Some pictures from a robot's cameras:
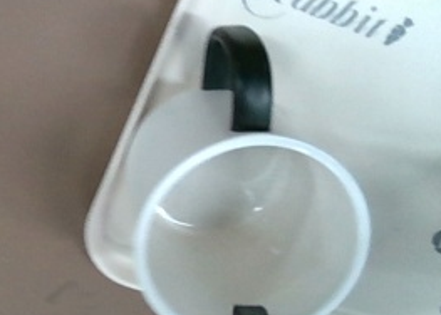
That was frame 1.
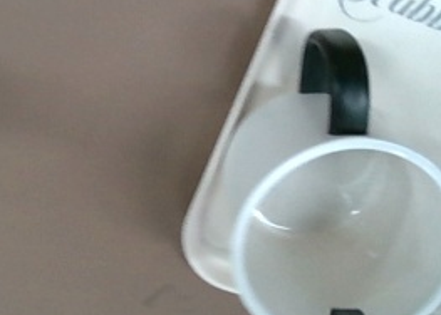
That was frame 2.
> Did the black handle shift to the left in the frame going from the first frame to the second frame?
no
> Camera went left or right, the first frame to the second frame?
left
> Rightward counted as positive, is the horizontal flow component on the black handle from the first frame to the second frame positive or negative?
positive
